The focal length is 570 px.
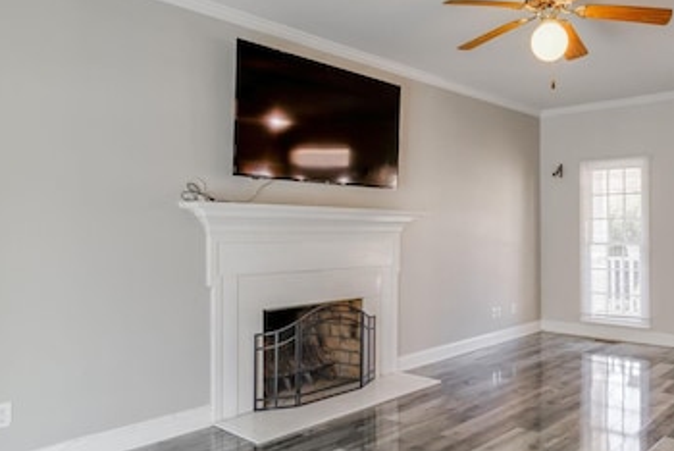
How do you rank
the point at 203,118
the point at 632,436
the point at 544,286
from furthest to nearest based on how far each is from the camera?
the point at 544,286 → the point at 203,118 → the point at 632,436

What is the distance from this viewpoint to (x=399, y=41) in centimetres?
438

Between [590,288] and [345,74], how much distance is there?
12.6ft

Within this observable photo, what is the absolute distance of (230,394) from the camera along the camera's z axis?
3.96m

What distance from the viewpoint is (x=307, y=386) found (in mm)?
4327

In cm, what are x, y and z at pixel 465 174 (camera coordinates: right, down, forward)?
(132, -52, 569)

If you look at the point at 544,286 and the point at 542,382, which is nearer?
the point at 542,382

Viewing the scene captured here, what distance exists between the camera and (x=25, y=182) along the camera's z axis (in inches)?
130

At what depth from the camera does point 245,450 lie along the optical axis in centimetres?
342

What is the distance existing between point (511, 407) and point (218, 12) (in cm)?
333

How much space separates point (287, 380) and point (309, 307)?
21.3 inches

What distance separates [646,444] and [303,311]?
2.47 metres

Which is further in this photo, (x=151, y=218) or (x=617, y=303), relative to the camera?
(x=617, y=303)

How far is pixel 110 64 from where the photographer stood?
3559mm

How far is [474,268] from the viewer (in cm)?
577

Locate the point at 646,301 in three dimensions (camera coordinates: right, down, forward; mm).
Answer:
(3333, 825, 5676)

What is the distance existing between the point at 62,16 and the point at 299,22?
56.2 inches

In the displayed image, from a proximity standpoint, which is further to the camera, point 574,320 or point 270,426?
point 574,320

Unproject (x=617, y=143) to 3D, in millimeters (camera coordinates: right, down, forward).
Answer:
(3124, -917, 5939)

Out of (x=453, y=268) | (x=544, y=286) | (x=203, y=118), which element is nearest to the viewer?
(x=203, y=118)

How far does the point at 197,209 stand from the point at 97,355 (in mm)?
980

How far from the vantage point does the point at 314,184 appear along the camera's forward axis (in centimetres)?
441

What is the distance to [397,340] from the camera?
4988mm
